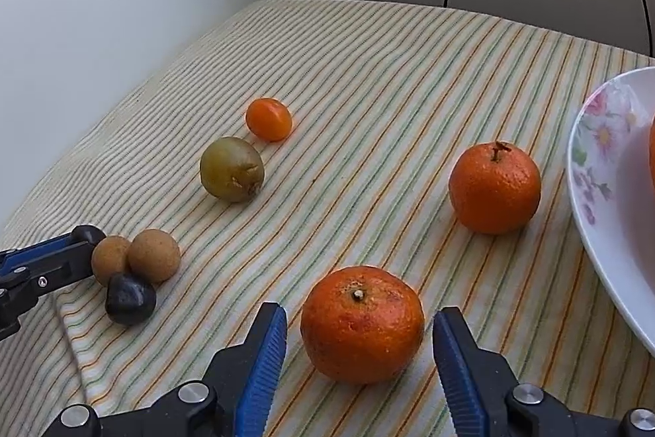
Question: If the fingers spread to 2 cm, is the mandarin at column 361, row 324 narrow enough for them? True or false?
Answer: false

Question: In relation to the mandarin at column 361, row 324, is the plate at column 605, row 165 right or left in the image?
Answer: right

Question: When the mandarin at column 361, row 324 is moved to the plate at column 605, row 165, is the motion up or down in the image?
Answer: up

